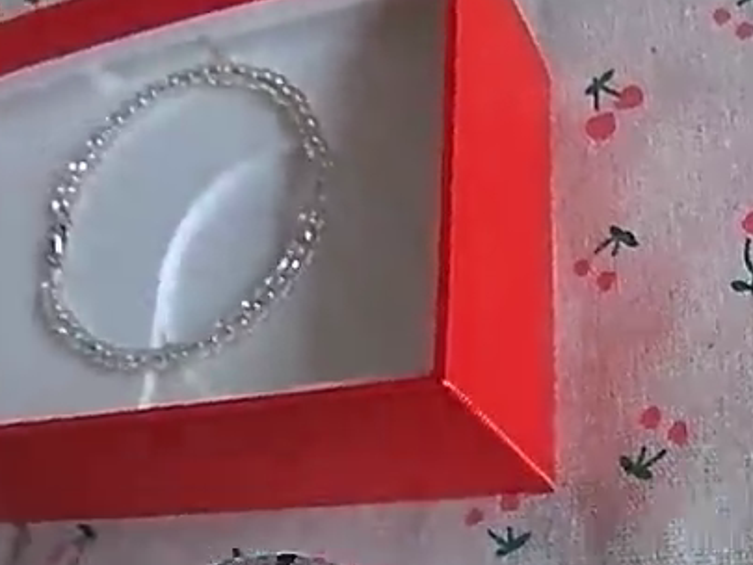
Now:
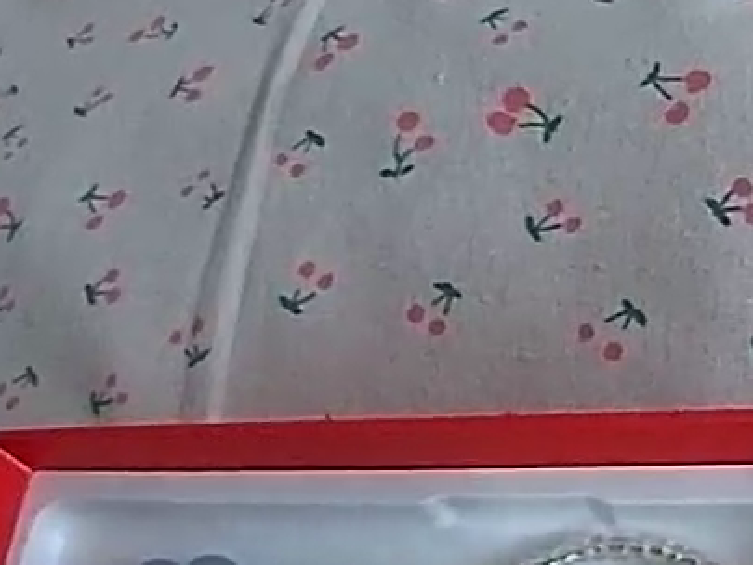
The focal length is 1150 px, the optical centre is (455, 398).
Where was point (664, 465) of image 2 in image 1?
[249, 1]
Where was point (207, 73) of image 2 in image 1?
out of view
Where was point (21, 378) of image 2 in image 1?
out of view
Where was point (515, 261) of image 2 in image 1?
out of view
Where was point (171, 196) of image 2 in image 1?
out of view
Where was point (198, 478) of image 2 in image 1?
out of view
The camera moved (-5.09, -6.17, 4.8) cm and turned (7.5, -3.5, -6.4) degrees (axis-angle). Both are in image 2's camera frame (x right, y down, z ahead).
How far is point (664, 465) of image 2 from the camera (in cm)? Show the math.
Same point in image 1: (249, 1)
Lens distortion: too large to triangulate
Estimated depth ≈ 17.2 cm
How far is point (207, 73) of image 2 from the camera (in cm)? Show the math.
Same point in image 1: out of view, so can't triangulate
Estimated depth ≈ 30.7 cm
